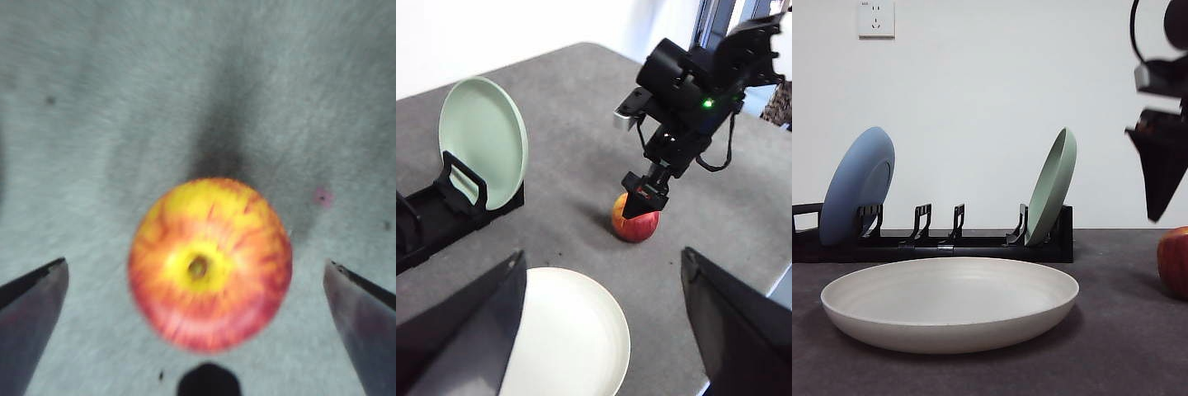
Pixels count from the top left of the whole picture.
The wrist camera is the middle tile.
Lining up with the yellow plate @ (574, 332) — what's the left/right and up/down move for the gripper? 3.7 centimeters to the left / 29.0 centimeters down
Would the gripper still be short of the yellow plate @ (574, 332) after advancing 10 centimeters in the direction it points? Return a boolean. True
